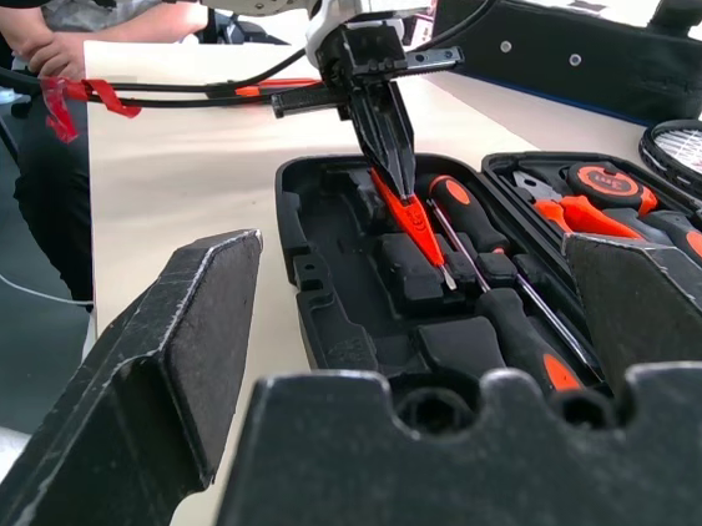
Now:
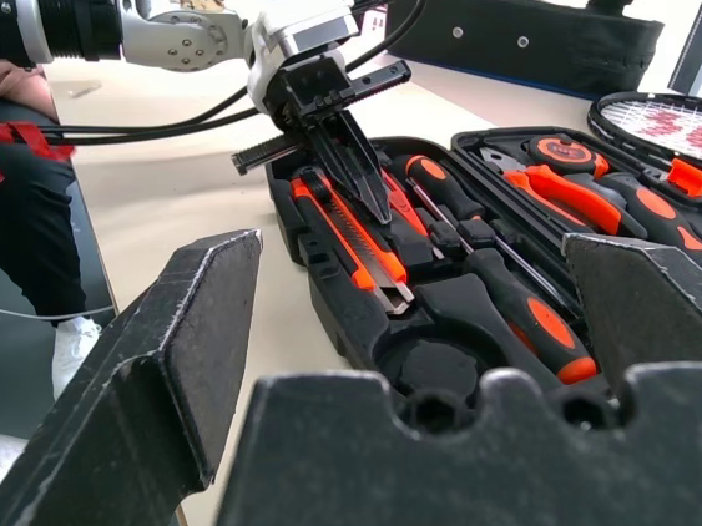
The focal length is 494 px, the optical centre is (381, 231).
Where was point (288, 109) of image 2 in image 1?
moved
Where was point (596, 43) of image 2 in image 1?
[656, 65]
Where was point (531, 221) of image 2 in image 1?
[559, 260]
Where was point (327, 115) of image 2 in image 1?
moved
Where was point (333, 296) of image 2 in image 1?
[321, 329]
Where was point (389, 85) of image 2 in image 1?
moved
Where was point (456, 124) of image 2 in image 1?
[492, 143]
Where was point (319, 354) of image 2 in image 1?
hidden
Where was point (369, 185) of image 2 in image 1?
moved
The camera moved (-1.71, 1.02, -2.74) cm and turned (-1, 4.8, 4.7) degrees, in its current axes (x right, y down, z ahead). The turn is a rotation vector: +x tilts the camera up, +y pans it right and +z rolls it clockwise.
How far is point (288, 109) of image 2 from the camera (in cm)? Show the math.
Same point in image 1: it moved, so can't triangulate
Estimated depth ≈ 28.6 cm
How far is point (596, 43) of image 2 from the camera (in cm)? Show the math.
Same point in image 1: (656, 65)
Lens distortion: small
Without the rotation = (656, 65) rotated by (1, -4.8, -4.7) degrees = (592, 43)
Shift in x = 592 - 596 = -4 px, too small to triangulate
Estimated depth ≈ 56.7 cm
